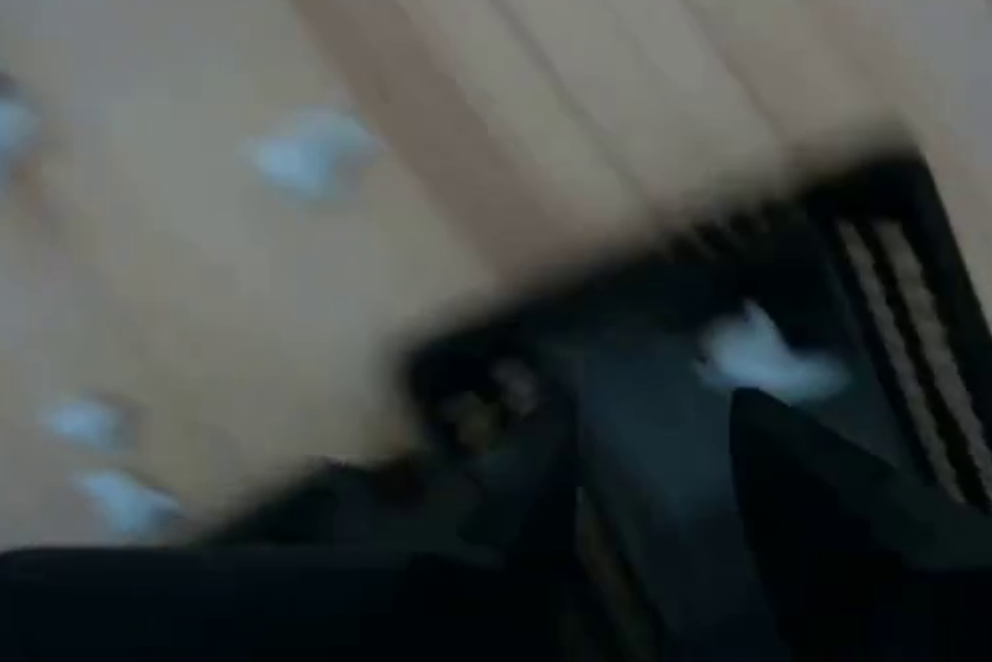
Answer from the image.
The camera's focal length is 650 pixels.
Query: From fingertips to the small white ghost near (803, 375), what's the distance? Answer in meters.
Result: The gap is 0.064 m.
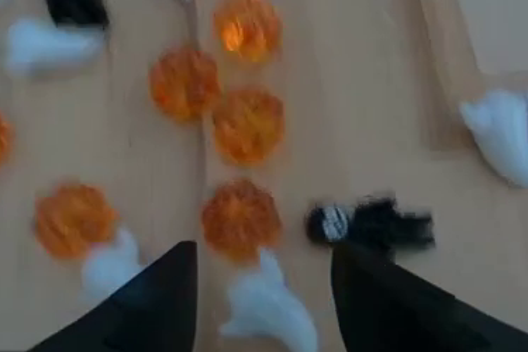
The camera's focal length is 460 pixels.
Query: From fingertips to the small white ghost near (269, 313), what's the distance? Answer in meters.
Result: The gap is 0.023 m.
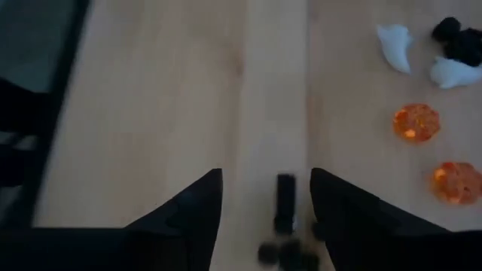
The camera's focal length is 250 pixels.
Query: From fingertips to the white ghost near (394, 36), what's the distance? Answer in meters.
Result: The gap is 0.135 m.
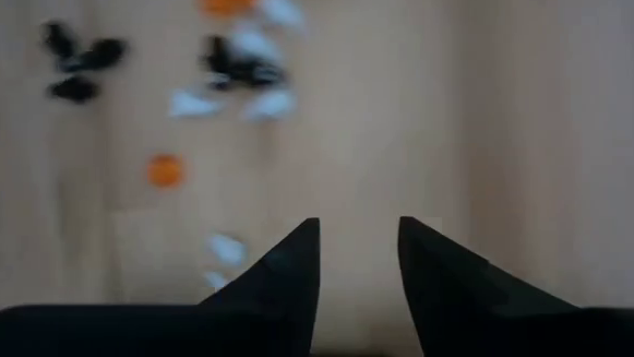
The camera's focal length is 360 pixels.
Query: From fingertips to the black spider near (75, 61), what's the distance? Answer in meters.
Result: The gap is 0.260 m.
